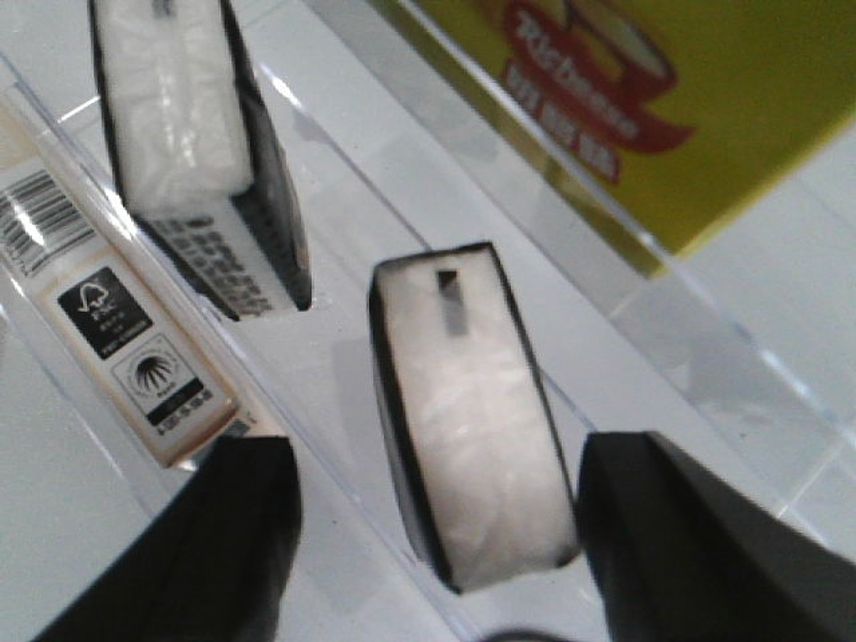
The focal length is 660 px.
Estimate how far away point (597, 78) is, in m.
0.122
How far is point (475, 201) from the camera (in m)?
0.284
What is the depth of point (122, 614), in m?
0.074
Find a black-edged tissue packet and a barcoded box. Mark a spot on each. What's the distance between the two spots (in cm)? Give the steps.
Black-edged tissue packet: pixel (468, 403), depth: about 10.6 cm
Barcoded box: pixel (122, 323), depth: about 16.9 cm
Difference in the image plane: about 8.5 cm
Depth difference = 16.9 - 10.6 = 6.3 cm
Total distance = sqrt(difference in the image plane^2 + depth difference^2) = sqrt(8.5^2 + 6.3^2) = 10.6 cm
